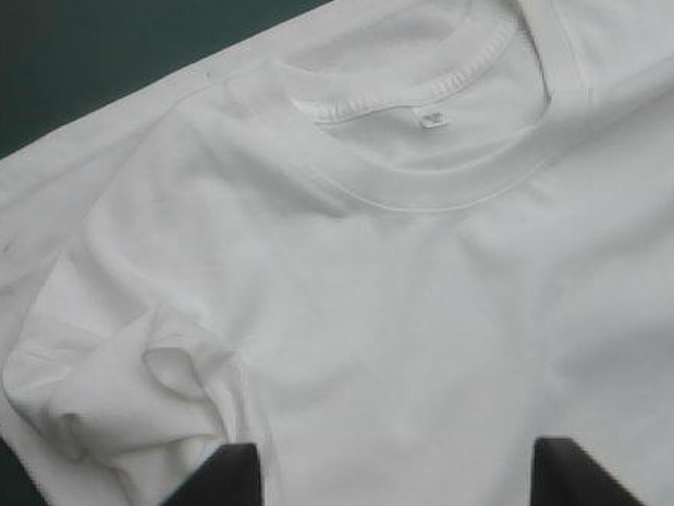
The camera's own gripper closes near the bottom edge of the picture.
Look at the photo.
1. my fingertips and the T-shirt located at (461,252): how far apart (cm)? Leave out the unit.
26.3
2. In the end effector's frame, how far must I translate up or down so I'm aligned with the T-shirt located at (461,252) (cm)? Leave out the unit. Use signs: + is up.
-4.1
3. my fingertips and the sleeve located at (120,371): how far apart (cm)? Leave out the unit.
23.4
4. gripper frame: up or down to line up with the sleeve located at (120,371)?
down
